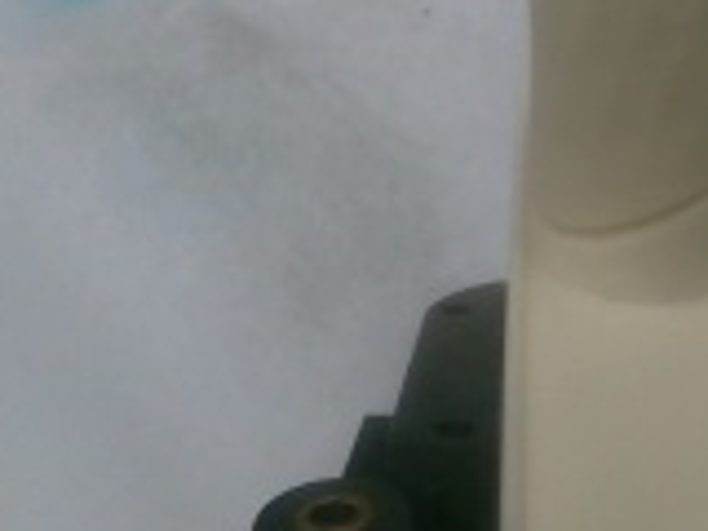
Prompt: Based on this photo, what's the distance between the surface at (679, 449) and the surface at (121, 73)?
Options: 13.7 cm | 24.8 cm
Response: 24.8 cm

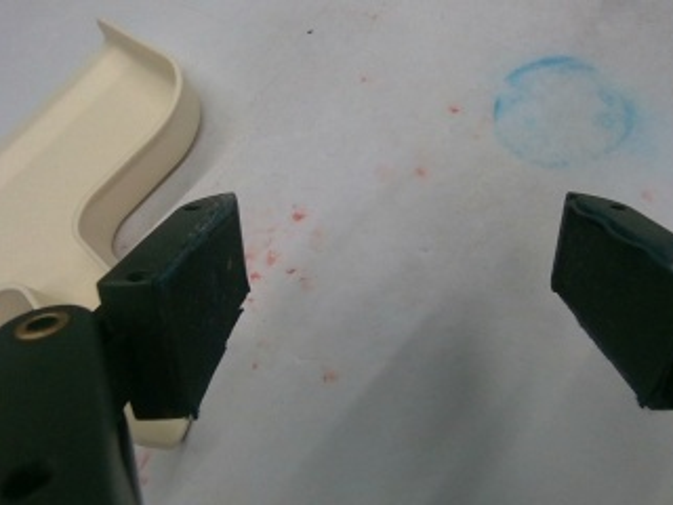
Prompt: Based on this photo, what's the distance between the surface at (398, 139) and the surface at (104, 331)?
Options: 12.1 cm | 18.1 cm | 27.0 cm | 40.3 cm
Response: 12.1 cm

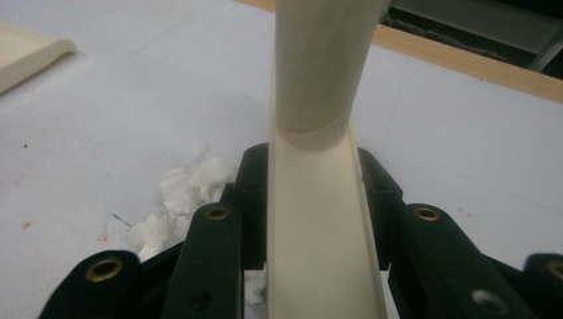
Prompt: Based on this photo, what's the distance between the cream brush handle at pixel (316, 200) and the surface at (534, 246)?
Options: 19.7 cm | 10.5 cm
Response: 19.7 cm

